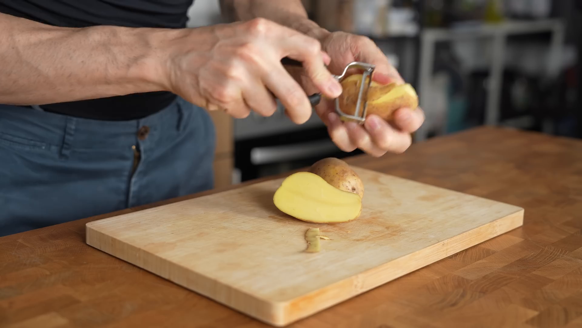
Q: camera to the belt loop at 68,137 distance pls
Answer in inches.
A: 44.0 in
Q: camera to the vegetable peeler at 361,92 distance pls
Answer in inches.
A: 39.8 in
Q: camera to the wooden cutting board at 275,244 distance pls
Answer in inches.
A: 36.3 in
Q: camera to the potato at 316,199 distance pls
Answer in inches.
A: 39.0 in
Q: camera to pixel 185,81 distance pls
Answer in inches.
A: 35.8 in
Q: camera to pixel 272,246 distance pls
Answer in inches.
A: 36.0 in
